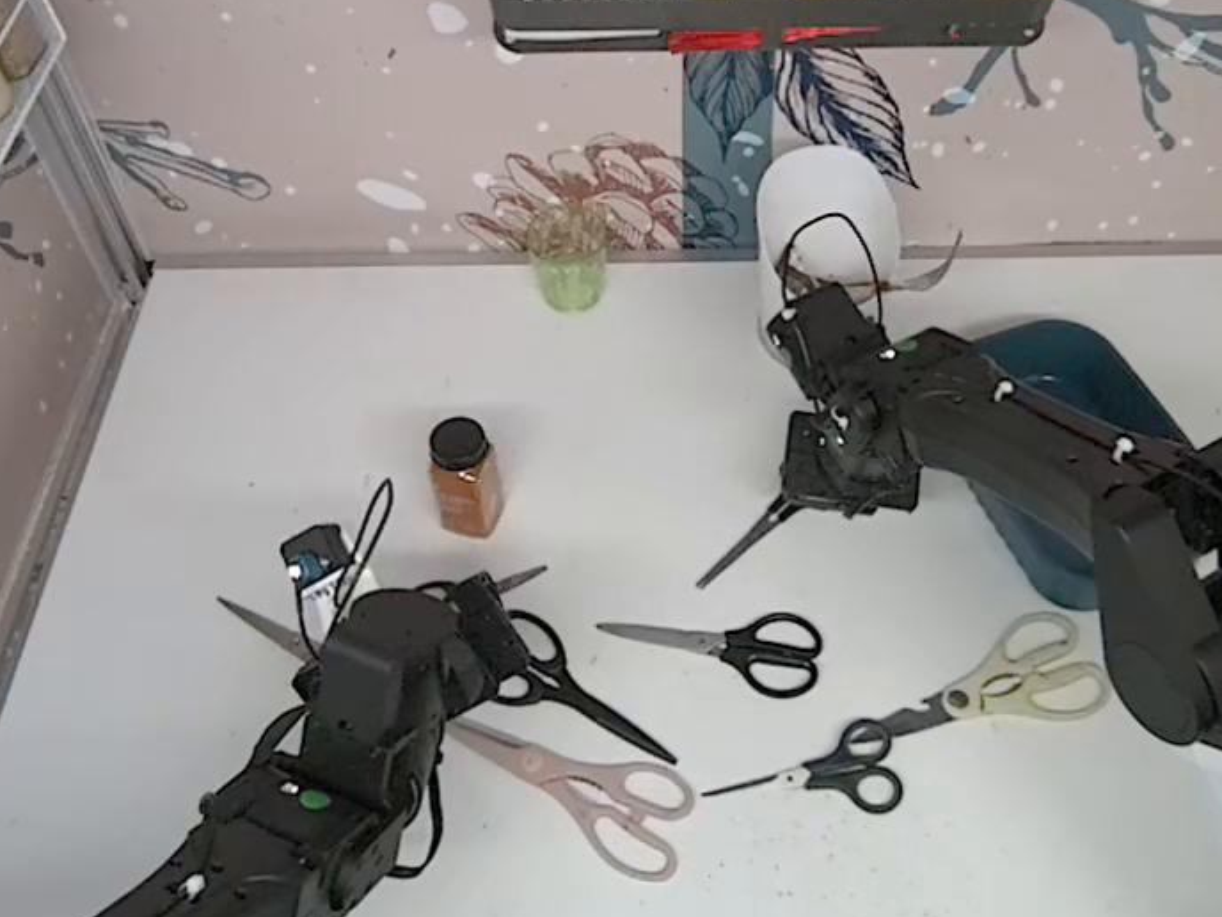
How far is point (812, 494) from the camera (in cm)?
96.0
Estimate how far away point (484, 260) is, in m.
1.265
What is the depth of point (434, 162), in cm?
120.9
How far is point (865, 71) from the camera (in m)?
1.154
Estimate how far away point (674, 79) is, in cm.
114.6
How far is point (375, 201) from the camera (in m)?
1.234
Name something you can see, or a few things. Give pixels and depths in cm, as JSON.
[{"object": "pink kitchen scissors", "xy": [617, 807], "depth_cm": 89.4}, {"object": "green glass cup", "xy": [572, 267], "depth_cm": 112.9}, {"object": "glass jar behind on shelf", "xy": [15, 31], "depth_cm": 88.2}]
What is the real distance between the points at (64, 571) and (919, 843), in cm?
69.1
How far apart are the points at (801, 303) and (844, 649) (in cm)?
27.1
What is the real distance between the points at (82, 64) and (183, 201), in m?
0.163
